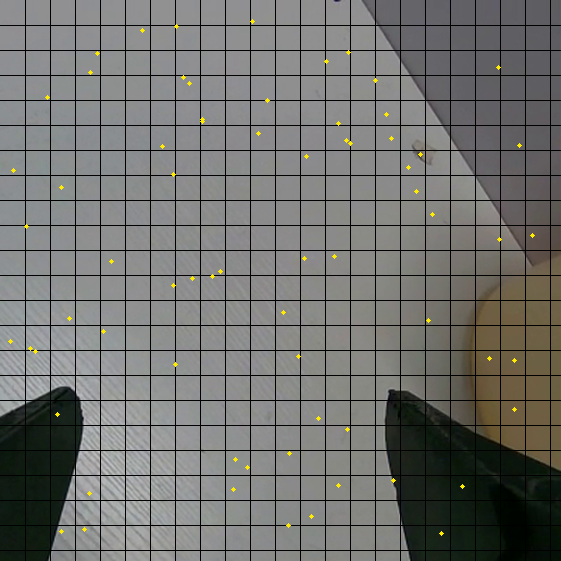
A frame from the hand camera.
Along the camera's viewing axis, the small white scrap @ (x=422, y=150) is 500 mm out.
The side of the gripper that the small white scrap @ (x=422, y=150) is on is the right.
